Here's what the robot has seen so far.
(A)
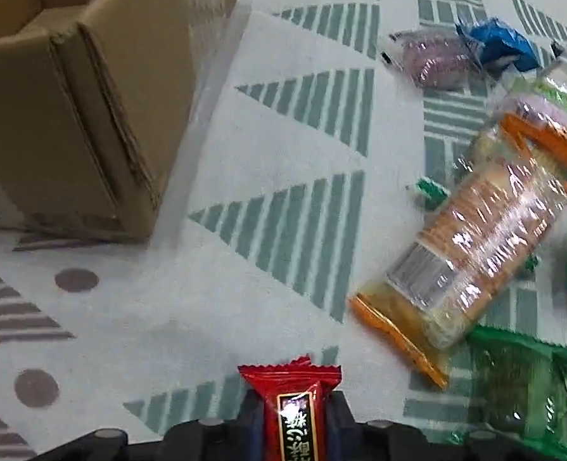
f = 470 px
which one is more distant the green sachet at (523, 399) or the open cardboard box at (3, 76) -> green sachet
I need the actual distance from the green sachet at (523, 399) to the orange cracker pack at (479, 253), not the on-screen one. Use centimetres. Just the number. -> 5.5
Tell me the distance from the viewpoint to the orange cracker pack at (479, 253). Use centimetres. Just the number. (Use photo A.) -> 16.2
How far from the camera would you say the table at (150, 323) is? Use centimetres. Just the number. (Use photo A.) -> 16.7
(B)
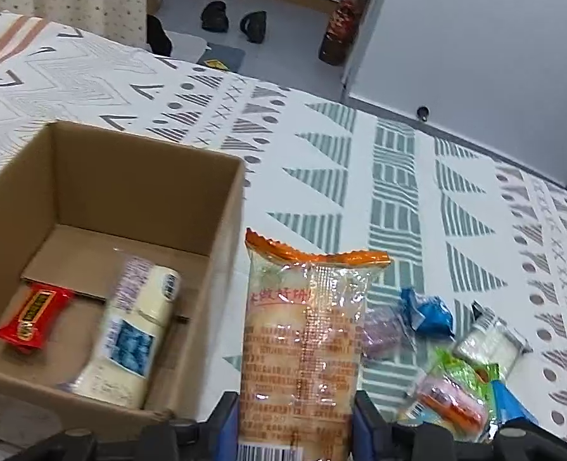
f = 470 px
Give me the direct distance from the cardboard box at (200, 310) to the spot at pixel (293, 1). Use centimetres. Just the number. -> 267.3
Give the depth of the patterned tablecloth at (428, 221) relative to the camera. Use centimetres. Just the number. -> 49.1
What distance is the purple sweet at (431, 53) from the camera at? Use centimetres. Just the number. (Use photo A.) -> 24.8
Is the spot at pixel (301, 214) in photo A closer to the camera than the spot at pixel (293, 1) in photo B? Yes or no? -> Yes
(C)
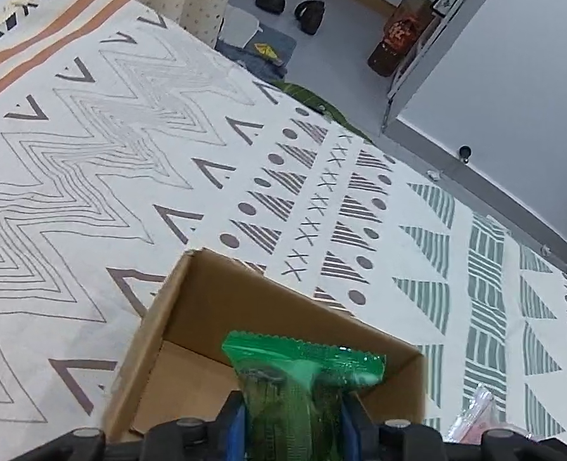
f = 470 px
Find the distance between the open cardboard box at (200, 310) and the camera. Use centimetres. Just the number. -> 27.9
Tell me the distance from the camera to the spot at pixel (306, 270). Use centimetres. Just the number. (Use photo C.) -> 41.6
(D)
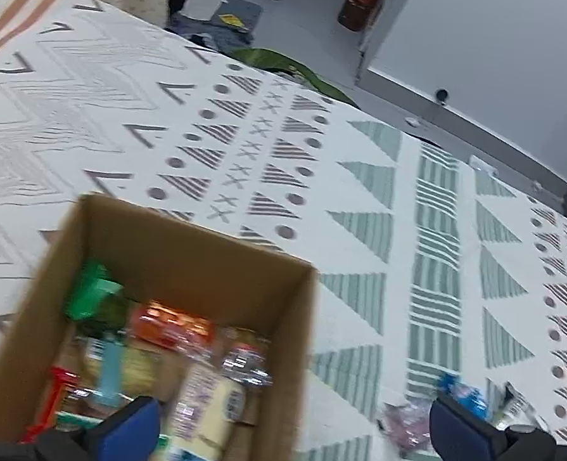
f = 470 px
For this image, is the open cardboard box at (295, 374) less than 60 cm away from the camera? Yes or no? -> Yes
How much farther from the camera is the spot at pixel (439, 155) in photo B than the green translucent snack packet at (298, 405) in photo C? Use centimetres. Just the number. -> 47.5
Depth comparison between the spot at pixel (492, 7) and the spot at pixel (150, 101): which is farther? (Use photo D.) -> spot at pixel (492, 7)
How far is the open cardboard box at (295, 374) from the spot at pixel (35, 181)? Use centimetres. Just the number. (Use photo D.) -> 29.2
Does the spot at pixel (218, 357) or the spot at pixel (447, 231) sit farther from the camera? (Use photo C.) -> spot at pixel (447, 231)
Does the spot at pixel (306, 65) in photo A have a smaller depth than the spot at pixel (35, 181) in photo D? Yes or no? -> Yes
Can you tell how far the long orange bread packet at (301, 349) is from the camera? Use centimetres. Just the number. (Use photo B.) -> 13.4
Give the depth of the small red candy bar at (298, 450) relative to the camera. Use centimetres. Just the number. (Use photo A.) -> 12.1
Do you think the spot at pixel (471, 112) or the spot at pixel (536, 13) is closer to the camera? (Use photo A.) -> spot at pixel (471, 112)
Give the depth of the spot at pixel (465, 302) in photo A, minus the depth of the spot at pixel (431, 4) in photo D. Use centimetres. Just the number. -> -112.7
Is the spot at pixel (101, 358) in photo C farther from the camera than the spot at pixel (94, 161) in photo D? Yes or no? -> No
